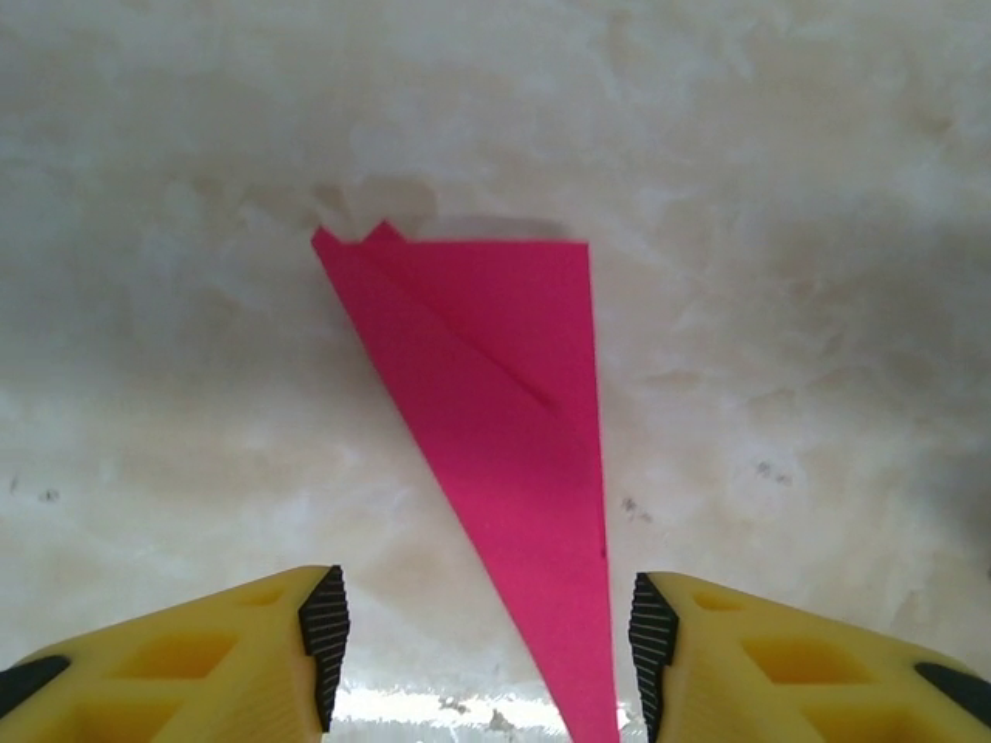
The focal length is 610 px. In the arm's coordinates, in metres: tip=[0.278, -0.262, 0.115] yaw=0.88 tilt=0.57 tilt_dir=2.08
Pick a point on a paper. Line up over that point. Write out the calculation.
Paper: at (476, 332)
Going straight down, the gripper lands at: (417, 506)
Offset right in the picture: about 0.017 m
Offset up in the picture: about 0.056 m
Picture right, in the arm's axes = (cos(yaw), sin(yaw)) = (cos(0.88), sin(0.88)) = (0.637, 0.771)
Picture up, in the arm's axes = (-sin(yaw), cos(yaw)) = (-0.771, 0.637)
Move = offset right * picture right + offset up * picture up = 0.017 * (0.637, 0.771) + 0.056 * (-0.771, 0.637) = (-0.032, 0.049) m
Goal = tip + move = (0.278, -0.262) + (-0.032, 0.049) = (0.246, -0.213) m
Length of the move = sqrt((-0.032)^2 + 0.049^2) = 0.059 m
Already lined up (within 0.02 m)? 0.059 >= 0.02, so no
